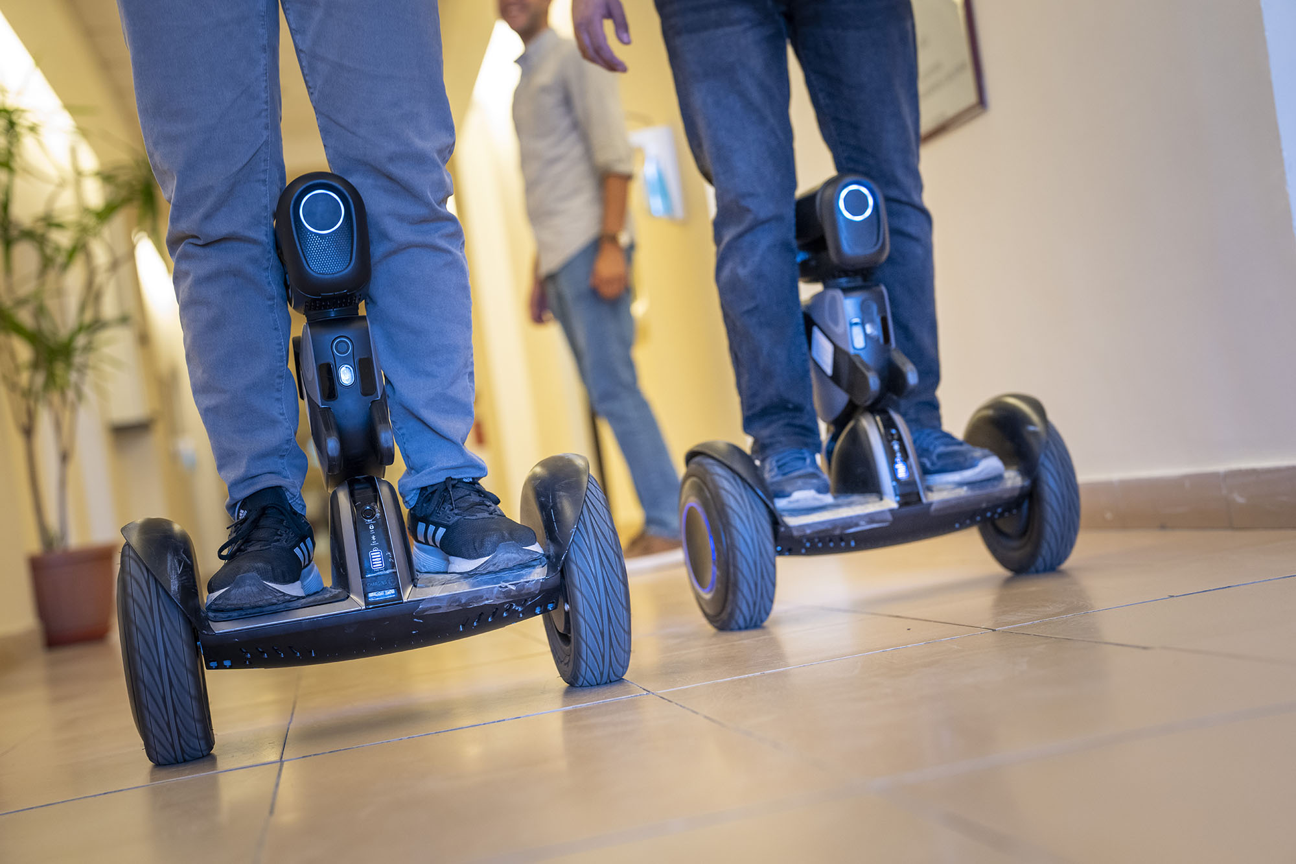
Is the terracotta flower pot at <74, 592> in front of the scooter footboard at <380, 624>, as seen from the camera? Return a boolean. false
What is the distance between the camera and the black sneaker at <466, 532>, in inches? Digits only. 80.0
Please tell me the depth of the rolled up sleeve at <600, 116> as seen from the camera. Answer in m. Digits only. 3.878
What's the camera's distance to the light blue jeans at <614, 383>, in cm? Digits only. 393.5
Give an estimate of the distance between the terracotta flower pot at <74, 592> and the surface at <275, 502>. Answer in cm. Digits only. 278.2
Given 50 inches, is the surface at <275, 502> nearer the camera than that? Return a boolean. false
